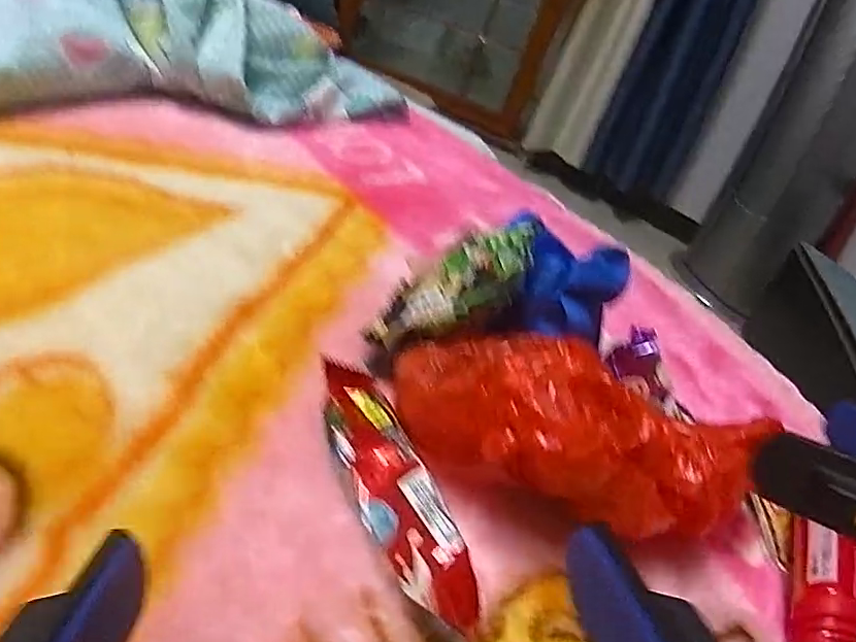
Suppose the red snack packet at x=402, y=506 leans over sideways onto the red bottle at x=826, y=589. Which side of the red snack packet at x=402, y=506 should be propped, right or left, camera's view?
[a] left [b] right
Answer: b
After a 180-degree roll of the camera about its lens axis, is the red snack packet at x=402, y=506 pictured to the right or left of the red bottle at x=826, y=589?
[a] right [b] left
Answer: a
